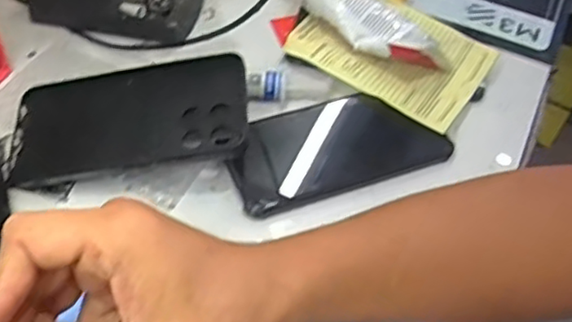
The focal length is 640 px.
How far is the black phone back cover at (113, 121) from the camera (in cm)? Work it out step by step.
Opposite edges: (11, 141), (247, 101)
True span ≈ 16.7 cm
Span in pixels = sqrt((247 - 11)^2 + (141 - 101)^2) = 239 px
Depth = focal length * true span / span in pixels = 640 * 16.7 / 239 = 44.7 cm
